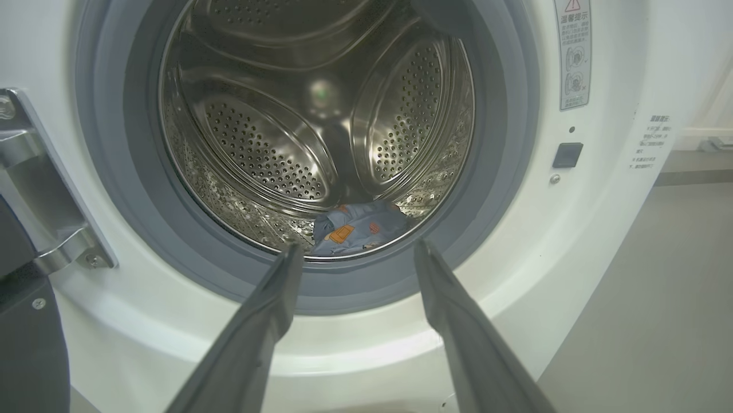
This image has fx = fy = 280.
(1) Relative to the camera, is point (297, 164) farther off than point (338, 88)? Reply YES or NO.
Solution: YES.
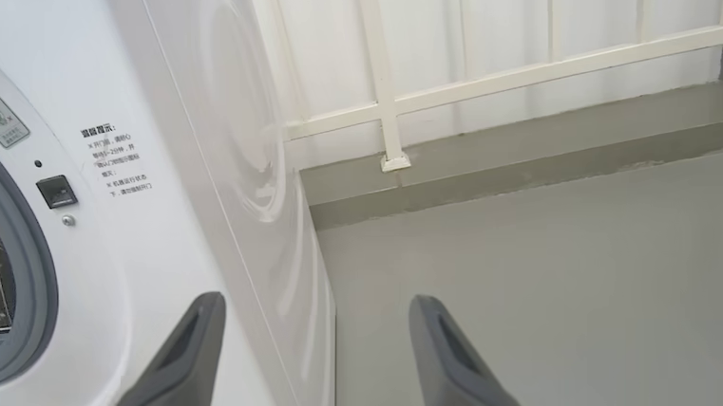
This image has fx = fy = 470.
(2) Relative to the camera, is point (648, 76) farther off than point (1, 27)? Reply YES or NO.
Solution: YES.
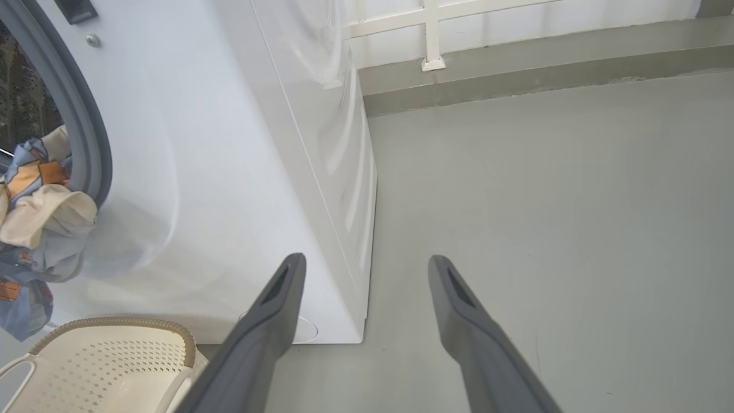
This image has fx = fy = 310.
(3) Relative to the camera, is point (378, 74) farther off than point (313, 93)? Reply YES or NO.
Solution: YES.
